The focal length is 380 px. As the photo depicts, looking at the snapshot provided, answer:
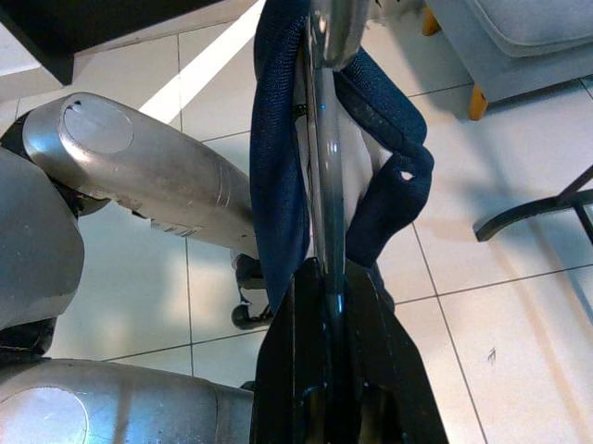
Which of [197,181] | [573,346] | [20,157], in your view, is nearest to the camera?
[20,157]

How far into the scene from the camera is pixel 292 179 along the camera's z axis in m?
0.150

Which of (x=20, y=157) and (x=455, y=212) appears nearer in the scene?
(x=20, y=157)

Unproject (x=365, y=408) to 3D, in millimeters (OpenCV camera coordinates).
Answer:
(12, 33, 66)

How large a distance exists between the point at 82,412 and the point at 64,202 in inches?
5.45

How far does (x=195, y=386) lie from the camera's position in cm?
25.1

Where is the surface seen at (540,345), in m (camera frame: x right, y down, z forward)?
(0.501, 0.259, 0.761)

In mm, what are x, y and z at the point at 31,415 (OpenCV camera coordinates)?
(-144, 108, 206)

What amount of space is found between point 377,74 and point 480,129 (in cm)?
99.3

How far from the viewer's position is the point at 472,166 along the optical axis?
0.958m

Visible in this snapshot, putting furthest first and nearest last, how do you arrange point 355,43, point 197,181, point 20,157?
point 197,181
point 20,157
point 355,43

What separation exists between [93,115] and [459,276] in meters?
0.803

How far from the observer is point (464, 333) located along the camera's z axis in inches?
31.26

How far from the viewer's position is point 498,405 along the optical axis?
727mm

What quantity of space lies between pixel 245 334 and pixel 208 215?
56.7 centimetres

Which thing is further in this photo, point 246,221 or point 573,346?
point 573,346

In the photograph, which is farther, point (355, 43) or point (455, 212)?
point (455, 212)

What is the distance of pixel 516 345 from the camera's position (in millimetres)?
769

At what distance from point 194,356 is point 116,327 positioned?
209 millimetres

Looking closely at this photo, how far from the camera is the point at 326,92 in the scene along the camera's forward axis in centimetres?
7.8

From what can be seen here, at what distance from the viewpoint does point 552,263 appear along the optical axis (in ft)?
2.712

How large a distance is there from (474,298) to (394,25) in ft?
2.945

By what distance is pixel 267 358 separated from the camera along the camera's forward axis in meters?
0.073
